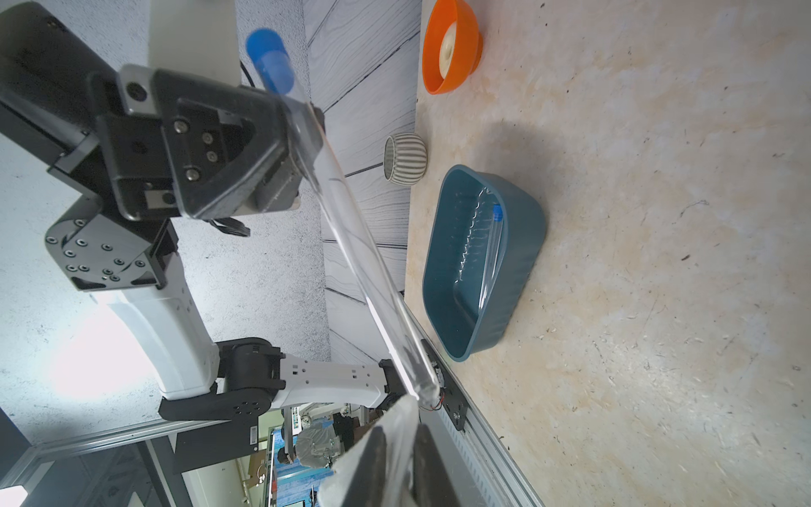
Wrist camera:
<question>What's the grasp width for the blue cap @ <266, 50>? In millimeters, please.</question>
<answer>14 mm.</answer>
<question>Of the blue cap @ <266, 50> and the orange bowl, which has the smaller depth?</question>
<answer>The blue cap.</answer>
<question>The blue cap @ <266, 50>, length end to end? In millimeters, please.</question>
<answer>28 mm.</answer>
